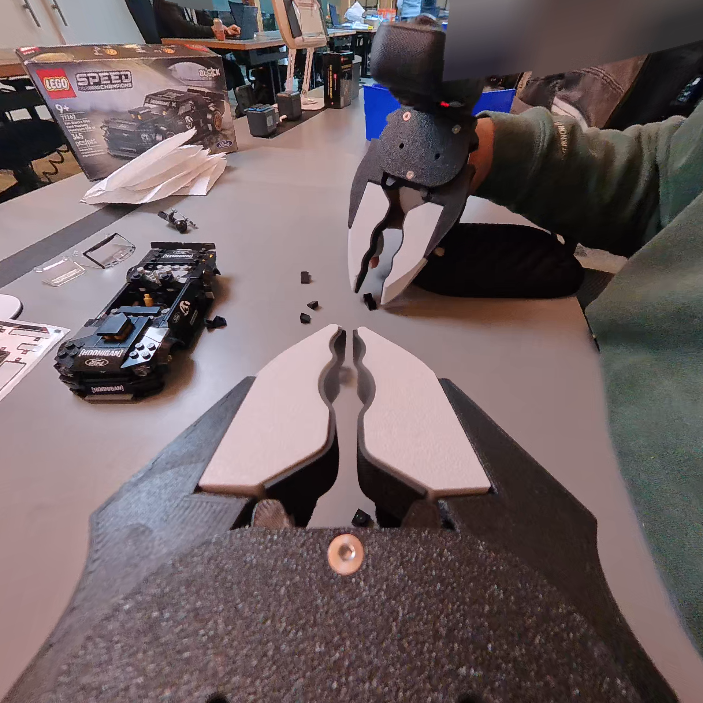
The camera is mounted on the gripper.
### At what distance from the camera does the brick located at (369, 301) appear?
0.287 m

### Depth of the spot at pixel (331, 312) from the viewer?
0.280 m

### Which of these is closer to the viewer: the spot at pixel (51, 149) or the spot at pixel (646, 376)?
the spot at pixel (646, 376)

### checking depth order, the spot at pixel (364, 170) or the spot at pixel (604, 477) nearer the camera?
the spot at pixel (604, 477)

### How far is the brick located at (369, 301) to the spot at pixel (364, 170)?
0.112 m

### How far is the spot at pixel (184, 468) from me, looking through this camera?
0.066 m

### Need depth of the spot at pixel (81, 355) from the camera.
0.199 m

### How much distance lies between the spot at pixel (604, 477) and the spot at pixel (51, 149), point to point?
2.580 m

